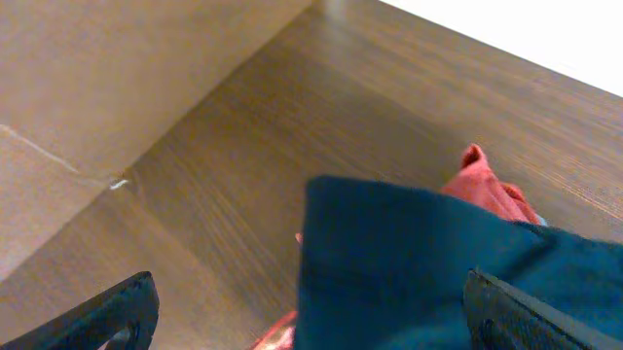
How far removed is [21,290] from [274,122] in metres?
0.322

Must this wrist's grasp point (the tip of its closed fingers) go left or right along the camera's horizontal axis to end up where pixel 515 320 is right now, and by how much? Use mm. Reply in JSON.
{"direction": "right", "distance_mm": 48}

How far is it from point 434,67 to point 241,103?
0.253m

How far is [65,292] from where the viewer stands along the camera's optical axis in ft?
1.051

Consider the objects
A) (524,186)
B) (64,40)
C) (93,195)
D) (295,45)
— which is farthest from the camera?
(295,45)

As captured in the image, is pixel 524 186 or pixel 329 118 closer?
pixel 524 186

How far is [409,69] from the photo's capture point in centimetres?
40.7

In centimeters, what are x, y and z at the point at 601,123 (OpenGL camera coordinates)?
(31.5, 5.7, -34.2)

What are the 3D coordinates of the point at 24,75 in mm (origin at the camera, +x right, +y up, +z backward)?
(-244, 85, -265)

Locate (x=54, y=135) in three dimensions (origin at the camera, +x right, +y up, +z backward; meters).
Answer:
(-0.253, 0.039, -0.307)

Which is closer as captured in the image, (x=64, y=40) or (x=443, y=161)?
(x=64, y=40)

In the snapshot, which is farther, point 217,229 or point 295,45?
point 295,45

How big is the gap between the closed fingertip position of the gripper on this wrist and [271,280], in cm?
22.2

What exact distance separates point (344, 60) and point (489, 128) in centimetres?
20.1

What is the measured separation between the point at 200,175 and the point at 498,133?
1.124ft

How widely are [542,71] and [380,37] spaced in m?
0.206

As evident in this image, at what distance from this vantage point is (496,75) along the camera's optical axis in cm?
38.7

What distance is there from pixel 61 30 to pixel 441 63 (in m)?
0.405

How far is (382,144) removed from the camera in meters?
0.360

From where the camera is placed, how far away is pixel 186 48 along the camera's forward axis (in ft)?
1.206

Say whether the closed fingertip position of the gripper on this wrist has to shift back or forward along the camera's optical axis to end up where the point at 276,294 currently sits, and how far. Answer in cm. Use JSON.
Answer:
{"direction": "forward", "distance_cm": 20.2}

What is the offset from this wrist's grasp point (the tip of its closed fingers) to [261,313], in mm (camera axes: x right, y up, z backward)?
(-47, -94, -196)

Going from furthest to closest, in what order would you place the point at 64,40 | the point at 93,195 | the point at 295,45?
the point at 295,45 → the point at 93,195 → the point at 64,40

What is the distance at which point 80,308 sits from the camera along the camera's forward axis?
0.069 metres

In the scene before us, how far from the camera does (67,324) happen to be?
0.063m

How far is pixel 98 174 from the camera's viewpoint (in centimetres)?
36.1

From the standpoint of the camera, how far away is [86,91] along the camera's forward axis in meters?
0.308
